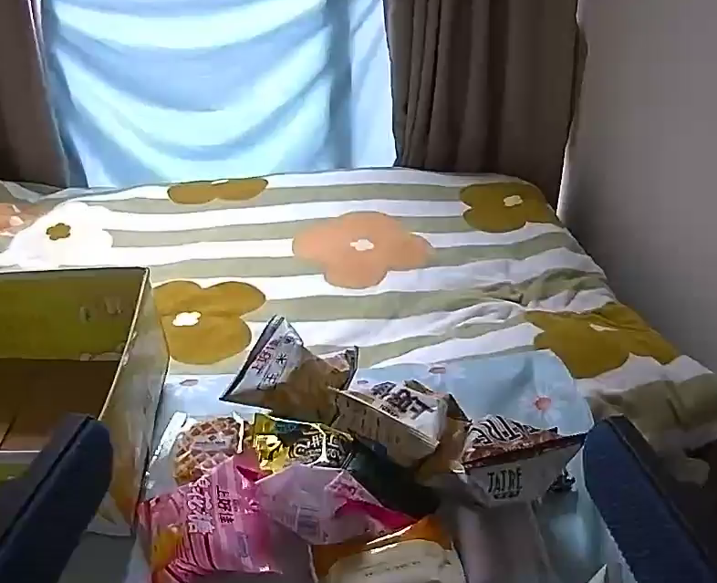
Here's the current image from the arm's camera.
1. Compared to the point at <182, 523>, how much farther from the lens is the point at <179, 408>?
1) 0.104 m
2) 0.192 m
2) 0.192 m
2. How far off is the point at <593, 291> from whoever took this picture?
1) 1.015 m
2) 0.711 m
1) 1.015 m
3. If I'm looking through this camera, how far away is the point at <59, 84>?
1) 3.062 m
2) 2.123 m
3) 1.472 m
3) 1.472 m
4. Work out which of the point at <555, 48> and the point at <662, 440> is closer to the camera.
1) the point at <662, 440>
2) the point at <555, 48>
1) the point at <662, 440>
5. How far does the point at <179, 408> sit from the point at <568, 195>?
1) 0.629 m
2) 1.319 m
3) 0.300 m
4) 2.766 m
2) 1.319 m
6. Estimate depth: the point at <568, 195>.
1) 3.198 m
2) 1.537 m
2) 1.537 m
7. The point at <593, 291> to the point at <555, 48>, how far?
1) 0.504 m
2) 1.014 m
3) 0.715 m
3) 0.715 m
